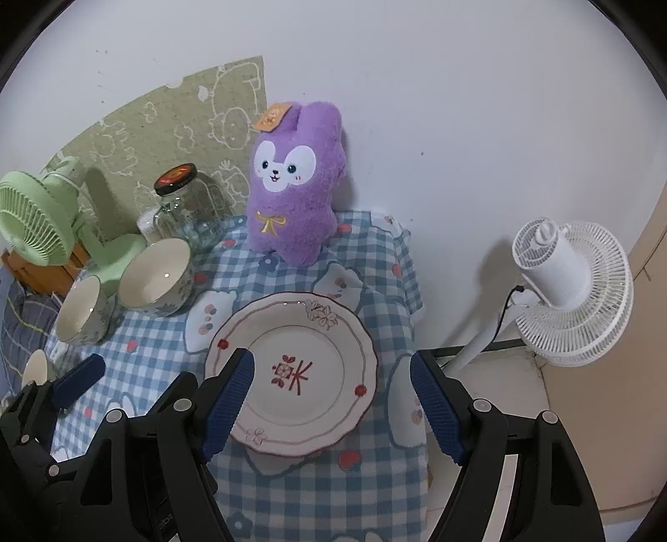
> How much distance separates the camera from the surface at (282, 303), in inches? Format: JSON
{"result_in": 11.4}
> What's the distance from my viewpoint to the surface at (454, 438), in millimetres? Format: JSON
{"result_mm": 65}
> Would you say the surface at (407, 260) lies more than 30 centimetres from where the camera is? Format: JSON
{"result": true}
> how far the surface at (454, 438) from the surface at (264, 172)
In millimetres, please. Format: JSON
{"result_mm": 323}
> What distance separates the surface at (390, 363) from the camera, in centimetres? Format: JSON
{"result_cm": 26.1}
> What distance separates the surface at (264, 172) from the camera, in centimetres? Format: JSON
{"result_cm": 29.3}
